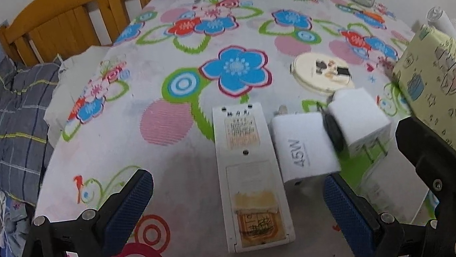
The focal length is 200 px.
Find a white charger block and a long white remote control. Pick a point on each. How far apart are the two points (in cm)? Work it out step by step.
White charger block: pixel (301, 147), depth ≈ 14.5 cm
Long white remote control: pixel (251, 173), depth ≈ 13.8 cm
Gap across the image ≈ 4.1 cm
Depth gap = 14.5 − 13.8 = 0.7 cm
Straight-line distance = √(gap across the image² + depth gap²) = √(4.1² + 0.7²) = 4.2 cm
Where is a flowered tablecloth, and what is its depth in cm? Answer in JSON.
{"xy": [181, 67], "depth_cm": 24.6}
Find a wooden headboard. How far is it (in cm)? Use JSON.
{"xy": [78, 13], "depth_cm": 50.0}
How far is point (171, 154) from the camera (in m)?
0.170
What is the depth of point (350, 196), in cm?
8.0
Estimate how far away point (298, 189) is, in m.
0.149
